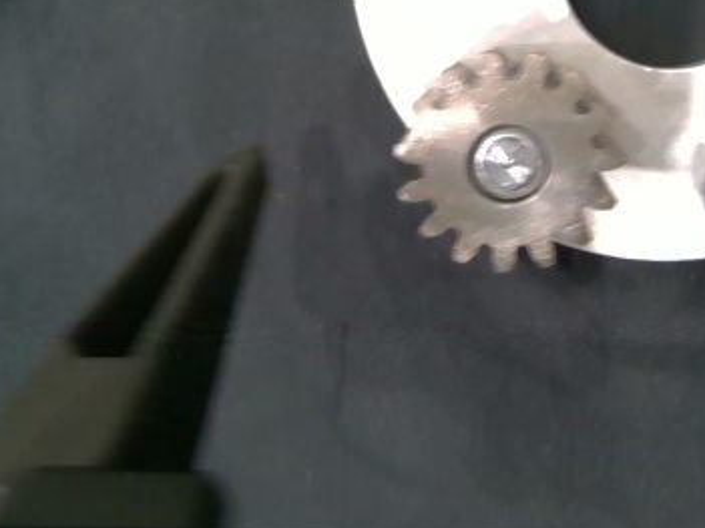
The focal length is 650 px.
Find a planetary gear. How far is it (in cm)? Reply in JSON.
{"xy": [509, 159], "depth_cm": 11.7}
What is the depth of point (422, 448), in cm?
17.8
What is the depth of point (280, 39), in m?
0.15
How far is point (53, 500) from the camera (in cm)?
6.2
